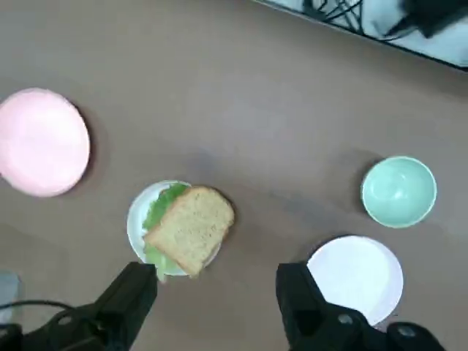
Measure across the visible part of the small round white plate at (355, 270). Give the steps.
Actual size ≈ 17.8 cm
Edge pixels: (316, 251), (400, 297)
Size in pixels = √((400 - 316)² + (297 - 251)²) = 96 px
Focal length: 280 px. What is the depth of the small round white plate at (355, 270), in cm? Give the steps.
Distance from the camera = focal length · actual size / size in pixels = 280 · 17.8 / 96 = 51.9 cm
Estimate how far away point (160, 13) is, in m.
0.517
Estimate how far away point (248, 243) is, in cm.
55.1
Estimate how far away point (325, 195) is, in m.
0.529
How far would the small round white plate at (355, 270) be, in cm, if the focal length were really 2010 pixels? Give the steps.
Distance from the camera = focal length · actual size / size in pixels = 2010 · 17.8 / 96 = 372.7 cm
